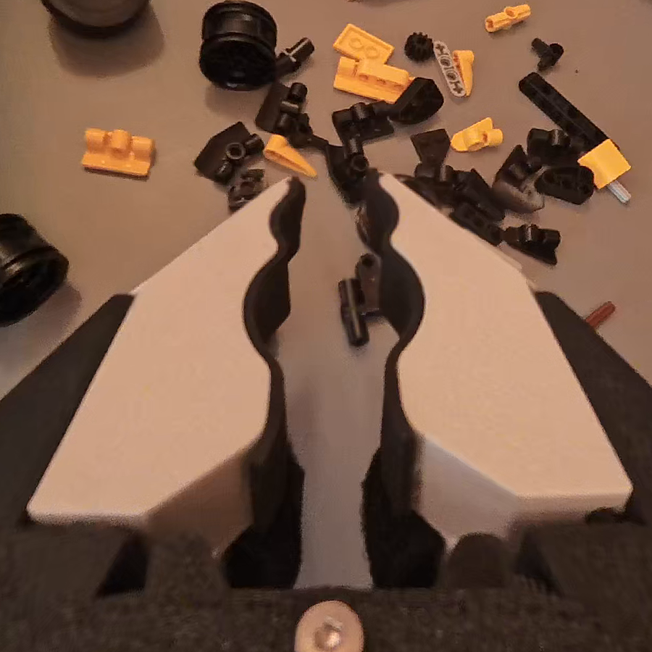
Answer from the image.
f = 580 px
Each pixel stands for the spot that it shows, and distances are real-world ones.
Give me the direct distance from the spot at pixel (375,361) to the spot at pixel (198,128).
11.6 cm
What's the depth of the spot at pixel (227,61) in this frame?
21.9 cm
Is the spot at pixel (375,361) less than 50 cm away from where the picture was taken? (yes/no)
yes
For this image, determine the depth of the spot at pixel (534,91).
25.2 cm
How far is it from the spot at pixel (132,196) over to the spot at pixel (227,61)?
6.6 cm
